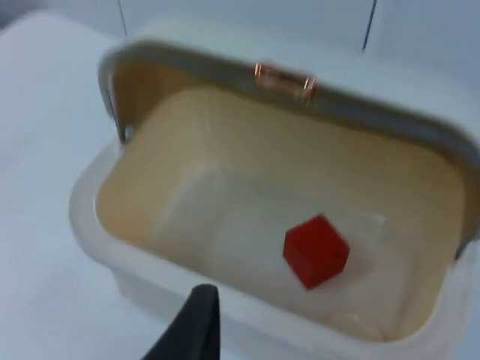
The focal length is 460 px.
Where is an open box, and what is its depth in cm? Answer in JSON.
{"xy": [136, 256], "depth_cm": 38.3}
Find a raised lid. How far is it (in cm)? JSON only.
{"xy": [300, 97], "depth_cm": 31.7}
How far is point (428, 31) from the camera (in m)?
0.494
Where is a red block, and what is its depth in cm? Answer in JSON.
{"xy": [316, 249], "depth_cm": 47.1}
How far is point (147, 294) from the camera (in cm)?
43.3
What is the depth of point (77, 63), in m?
0.779
